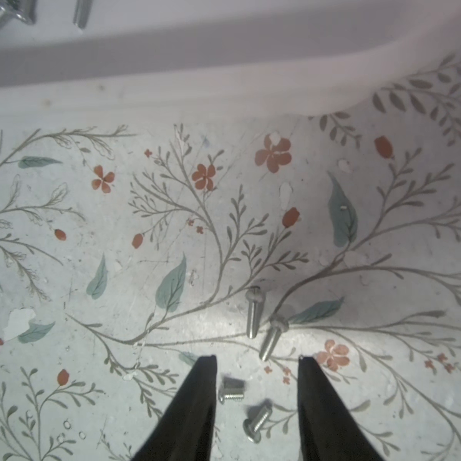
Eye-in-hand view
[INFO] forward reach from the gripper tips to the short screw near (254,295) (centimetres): 4
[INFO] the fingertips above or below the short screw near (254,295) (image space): below
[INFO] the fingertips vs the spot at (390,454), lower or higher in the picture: higher
